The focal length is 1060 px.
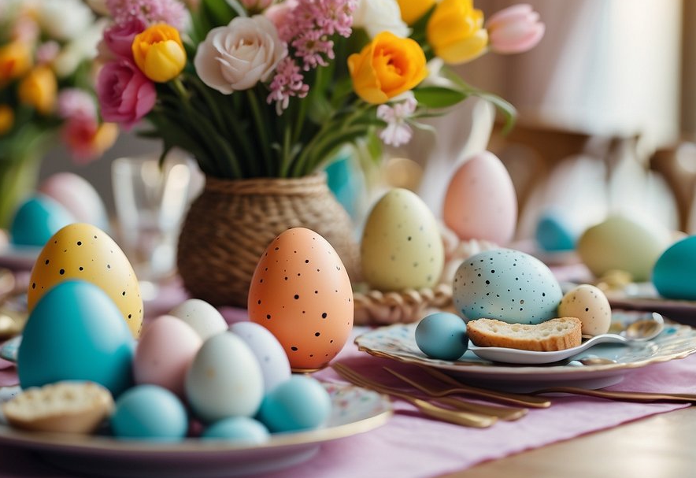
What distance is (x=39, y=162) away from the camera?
3495 millimetres

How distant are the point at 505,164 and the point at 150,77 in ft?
8.22

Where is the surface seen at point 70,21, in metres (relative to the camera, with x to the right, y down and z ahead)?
(-0.55, -0.43, 2.10)

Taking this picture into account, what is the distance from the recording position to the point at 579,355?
917mm

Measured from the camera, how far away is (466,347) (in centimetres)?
91

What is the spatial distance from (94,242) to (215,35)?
0.29 metres

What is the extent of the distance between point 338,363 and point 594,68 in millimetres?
3272

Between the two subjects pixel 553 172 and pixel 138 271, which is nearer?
pixel 138 271

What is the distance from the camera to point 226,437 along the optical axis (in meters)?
0.64

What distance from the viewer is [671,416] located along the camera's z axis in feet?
2.76

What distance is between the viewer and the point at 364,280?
121 cm

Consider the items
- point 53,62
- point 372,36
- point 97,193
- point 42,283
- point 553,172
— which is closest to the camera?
point 42,283

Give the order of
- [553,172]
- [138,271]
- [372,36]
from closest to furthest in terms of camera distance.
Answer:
[372,36], [138,271], [553,172]

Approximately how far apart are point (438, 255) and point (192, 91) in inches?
12.9

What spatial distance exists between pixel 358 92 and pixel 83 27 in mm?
1183

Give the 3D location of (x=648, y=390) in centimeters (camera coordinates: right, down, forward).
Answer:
(25, 13, 91)

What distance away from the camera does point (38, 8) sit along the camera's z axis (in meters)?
2.11

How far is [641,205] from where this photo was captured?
3.87 m

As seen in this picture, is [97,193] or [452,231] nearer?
[452,231]

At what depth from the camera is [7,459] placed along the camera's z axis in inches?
27.5

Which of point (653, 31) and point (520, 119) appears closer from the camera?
point (520, 119)

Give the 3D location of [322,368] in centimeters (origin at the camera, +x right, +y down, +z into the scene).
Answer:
(-2, 12, 96)

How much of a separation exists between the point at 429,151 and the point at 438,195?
0.94 m
